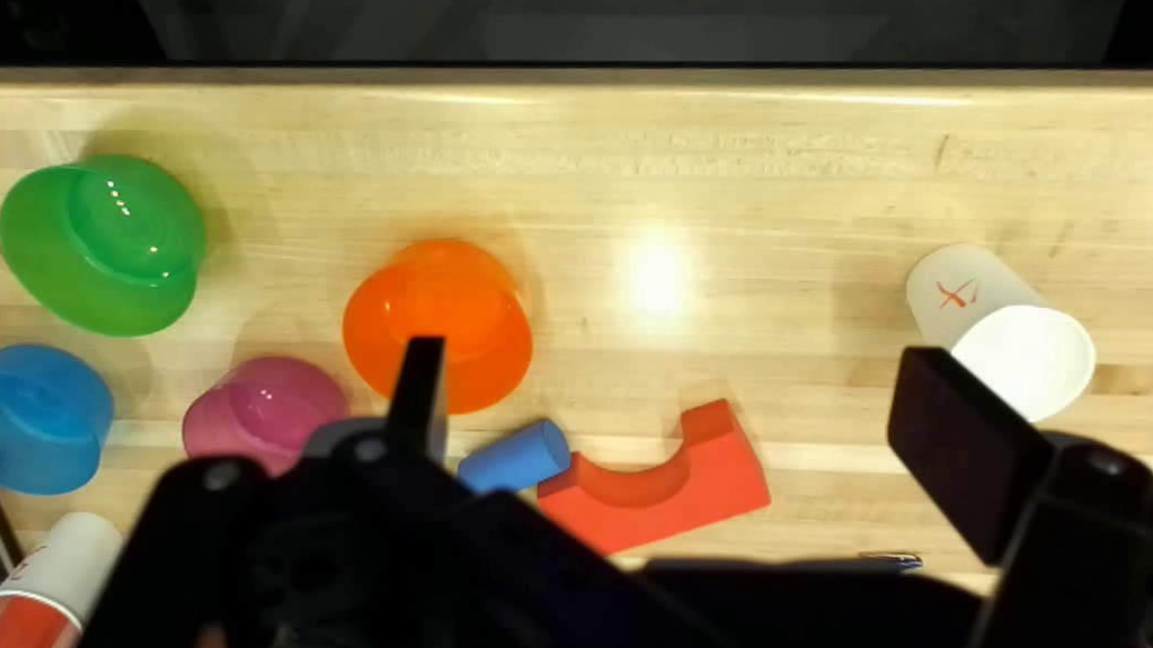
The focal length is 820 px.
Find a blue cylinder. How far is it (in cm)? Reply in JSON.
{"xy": [529, 455], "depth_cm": 56.6}
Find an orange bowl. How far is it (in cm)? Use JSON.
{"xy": [440, 293], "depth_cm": 53.4}
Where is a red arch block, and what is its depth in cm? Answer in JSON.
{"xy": [618, 510], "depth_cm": 58.2}
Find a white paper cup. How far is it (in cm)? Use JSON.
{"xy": [1024, 346], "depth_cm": 42.6}
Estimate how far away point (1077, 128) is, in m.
0.454
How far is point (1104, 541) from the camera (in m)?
0.090
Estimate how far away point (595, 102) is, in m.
0.466
